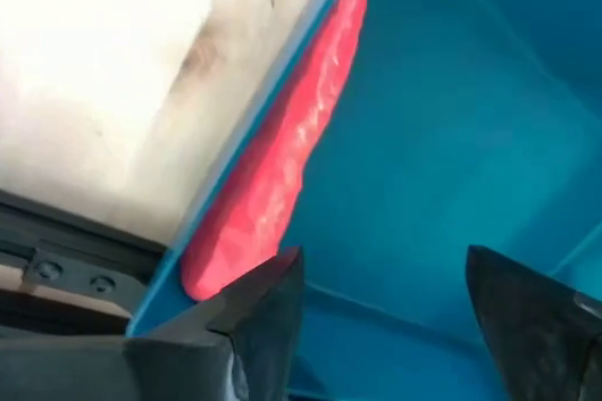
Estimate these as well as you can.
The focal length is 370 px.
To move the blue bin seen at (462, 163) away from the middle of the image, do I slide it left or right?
right
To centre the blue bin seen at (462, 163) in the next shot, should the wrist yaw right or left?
right
